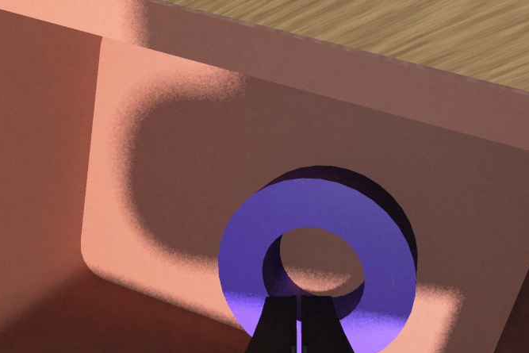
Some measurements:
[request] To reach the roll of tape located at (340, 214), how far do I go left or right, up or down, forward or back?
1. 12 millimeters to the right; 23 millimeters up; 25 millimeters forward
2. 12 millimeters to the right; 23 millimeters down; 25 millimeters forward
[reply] 1
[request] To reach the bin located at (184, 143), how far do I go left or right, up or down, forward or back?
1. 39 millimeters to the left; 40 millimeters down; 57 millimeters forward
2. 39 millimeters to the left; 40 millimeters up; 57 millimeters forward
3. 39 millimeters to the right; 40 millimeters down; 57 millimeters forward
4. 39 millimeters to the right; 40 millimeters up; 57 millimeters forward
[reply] 2
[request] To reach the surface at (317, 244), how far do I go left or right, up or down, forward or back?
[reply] 7 millimeters to the right; 6 millimeters up; 47 millimeters forward
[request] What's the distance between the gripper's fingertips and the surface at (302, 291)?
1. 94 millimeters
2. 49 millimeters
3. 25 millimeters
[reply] 2
